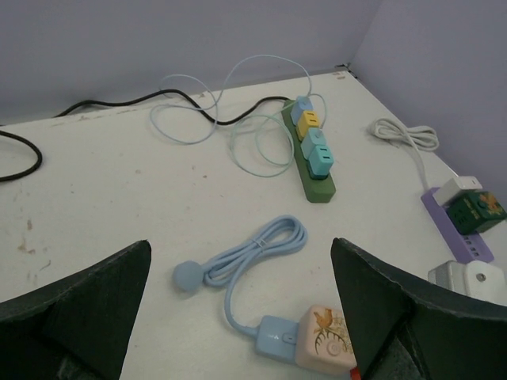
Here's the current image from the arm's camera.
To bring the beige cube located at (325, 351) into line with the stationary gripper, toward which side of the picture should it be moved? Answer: left
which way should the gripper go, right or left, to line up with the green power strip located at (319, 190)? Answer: right
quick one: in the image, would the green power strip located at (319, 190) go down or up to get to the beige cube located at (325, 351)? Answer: down
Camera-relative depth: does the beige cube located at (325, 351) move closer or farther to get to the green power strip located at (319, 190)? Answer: farther
